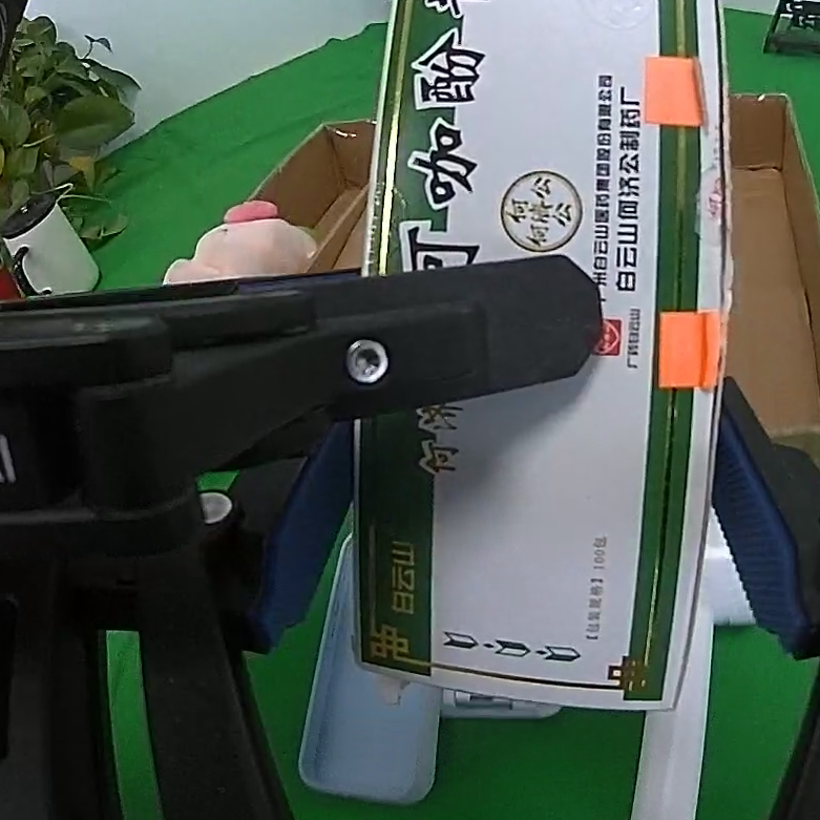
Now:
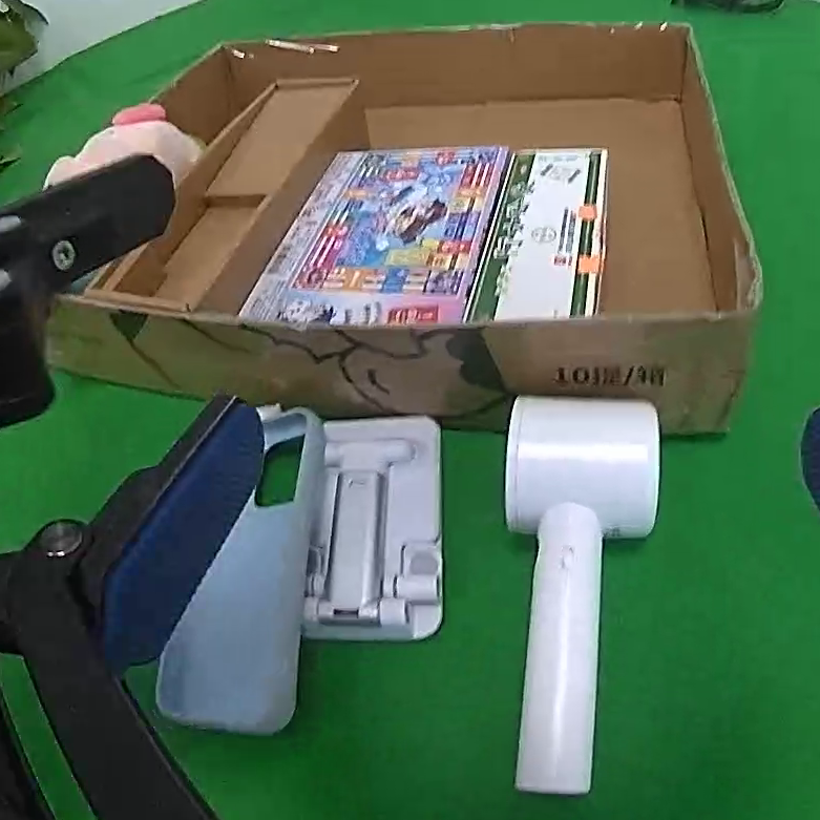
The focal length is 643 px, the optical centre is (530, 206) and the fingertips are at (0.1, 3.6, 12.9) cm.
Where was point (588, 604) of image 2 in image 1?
[698, 687]
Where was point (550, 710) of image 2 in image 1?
[661, 774]
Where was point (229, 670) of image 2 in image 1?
[373, 746]
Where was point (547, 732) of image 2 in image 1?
[658, 793]
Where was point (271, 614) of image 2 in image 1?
[413, 696]
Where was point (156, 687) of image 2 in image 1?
[299, 757]
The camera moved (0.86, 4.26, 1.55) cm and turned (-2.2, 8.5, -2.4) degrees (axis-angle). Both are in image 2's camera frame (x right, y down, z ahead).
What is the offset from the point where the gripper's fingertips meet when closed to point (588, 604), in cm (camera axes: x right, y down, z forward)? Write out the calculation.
In image 1: (698, 687)
Lens distortion: too large to triangulate
Estimated depth ≈ 18.4 cm
Right of the camera ≈ 1.9 cm
Down from the camera ≈ 13.3 cm
Offset = (right, down, depth) - fingertips = (1.9, 13.3, 18.4) - (0.1, 3.6, 12.9) = (1.8, 9.7, 5.5) cm
Between the fingers? no
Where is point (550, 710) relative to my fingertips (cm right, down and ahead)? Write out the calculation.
In image 1: (661, 774)
Lens distortion: too large to triangulate
Estimated depth ≈ 15.2 cm
Right of the camera ≈ 0.6 cm
Down from the camera ≈ 15.4 cm
Offset = (right, down, depth) - fingertips = (0.6, 15.4, 15.2) - (0.1, 3.6, 12.9) = (0.5, 11.8, 2.3) cm
Between the fingers? no
